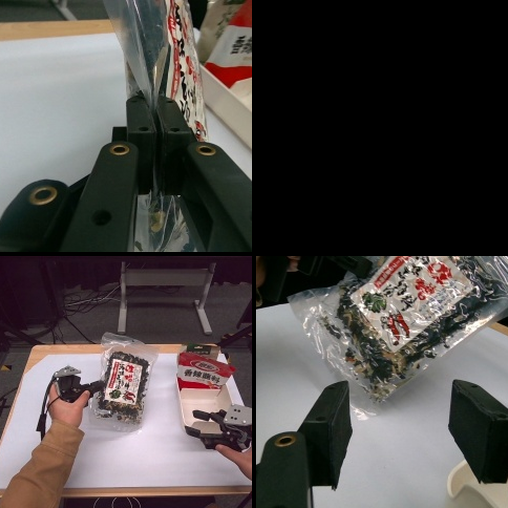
Between the spot at pixel column 85, row 62 and the spot at pixel column 34, row 17, the nearer to the camera turns out to be the spot at pixel column 85, row 62.
The real-world distance between the spot at pixel column 128, row 165 and the spot at pixel column 179, row 158 is approximately 0.024 meters.
In camera coordinates, the spot at pixel column 96, row 150 has a depth of 0.251 meters.
Measured point to point, the spot at pixel column 34, row 17 and the spot at pixel column 85, row 62 are 1.514 meters apart.
From where the picture was taken, the spot at pixel column 179, row 158 is about 0.082 meters away.
The spot at pixel column 96, row 150 and the spot at pixel column 84, row 134 sit about 0.024 meters from each other.
The estimated depth of the spot at pixel column 84, row 134 from the camera is 0.259 meters.
Of the spot at pixel column 95, row 149 and the spot at pixel column 128, row 165, the one in front from the camera's view is the spot at pixel column 128, row 165.
